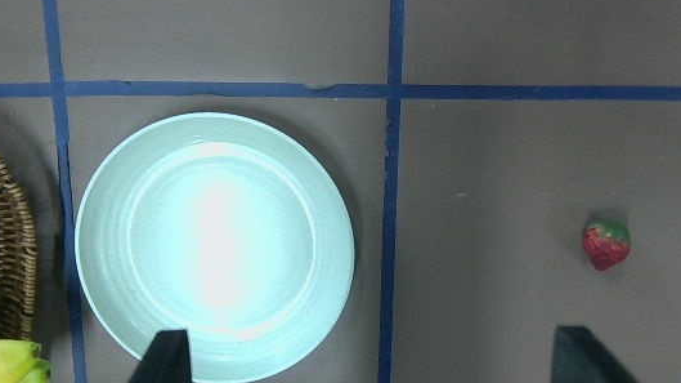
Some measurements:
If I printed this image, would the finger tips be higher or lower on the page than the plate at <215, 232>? Lower
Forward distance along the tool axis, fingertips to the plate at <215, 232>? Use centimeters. Approximately 27.5 cm
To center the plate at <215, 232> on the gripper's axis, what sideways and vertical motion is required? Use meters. 0.099 m left and 0.046 m down
